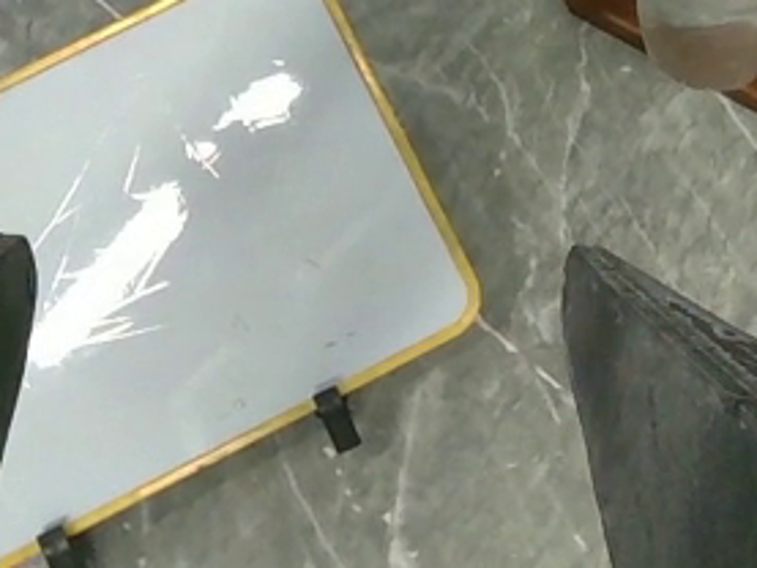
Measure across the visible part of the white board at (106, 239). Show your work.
Physical size ≈ 20.8 cm
Endpoints: (23, 72), (216, 458)
Apparent size = √((216 − 23)² + (458 − 72)²) = 432 px
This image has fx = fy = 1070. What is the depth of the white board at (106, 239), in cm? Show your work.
Depth = focal length × physical size ÷ apparent size = 1070 × 20.8 ÷ 432 = 51.5 cm
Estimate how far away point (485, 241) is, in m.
0.567
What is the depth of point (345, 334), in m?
0.522
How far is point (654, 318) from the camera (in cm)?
11.2
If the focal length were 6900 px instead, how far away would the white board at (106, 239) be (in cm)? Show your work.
Depth = focal length × physical size ÷ apparent size = 6900 × 20.8 ÷ 432 = 332.2 cm
